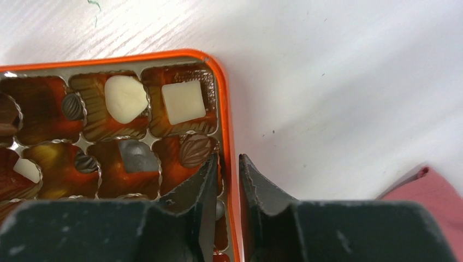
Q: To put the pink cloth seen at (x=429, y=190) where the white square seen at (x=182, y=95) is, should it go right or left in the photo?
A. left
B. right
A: A. left
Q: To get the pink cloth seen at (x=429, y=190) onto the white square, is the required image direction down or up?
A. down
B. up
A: B. up
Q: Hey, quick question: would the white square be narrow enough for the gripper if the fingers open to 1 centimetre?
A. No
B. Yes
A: A. No
